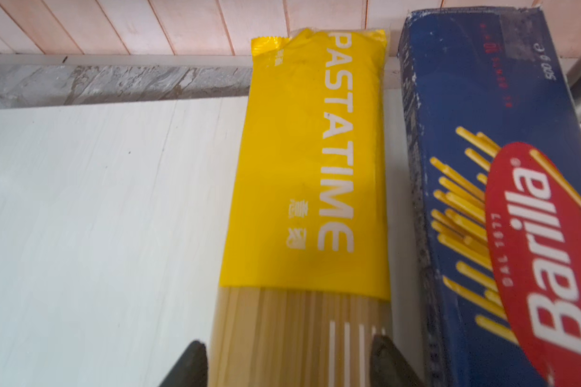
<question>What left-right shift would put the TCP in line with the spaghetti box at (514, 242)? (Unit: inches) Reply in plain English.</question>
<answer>Close to 3.4 in to the right.</answer>
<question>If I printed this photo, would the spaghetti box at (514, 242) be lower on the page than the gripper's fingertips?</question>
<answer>No.</answer>
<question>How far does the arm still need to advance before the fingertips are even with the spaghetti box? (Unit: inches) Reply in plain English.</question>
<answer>Something like 1.2 in.</answer>
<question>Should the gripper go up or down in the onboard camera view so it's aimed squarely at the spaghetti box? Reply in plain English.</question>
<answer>Up, in its own frame.</answer>
